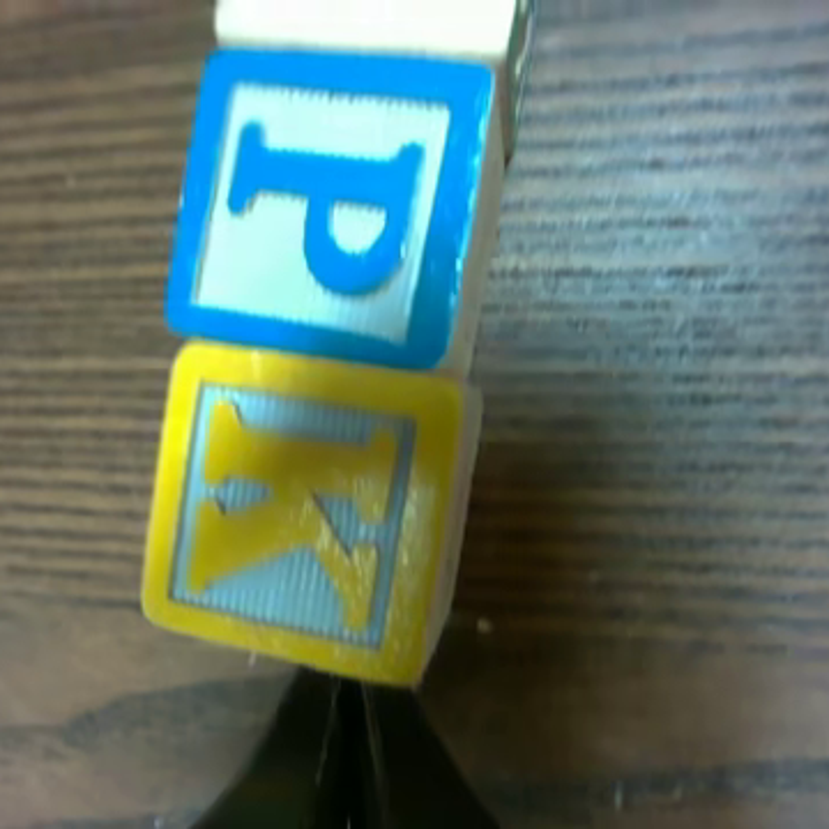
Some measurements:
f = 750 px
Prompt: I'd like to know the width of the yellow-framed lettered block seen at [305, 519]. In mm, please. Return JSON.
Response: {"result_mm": 31}

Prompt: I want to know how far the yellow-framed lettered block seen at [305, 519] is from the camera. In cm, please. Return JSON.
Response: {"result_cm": 7.4}

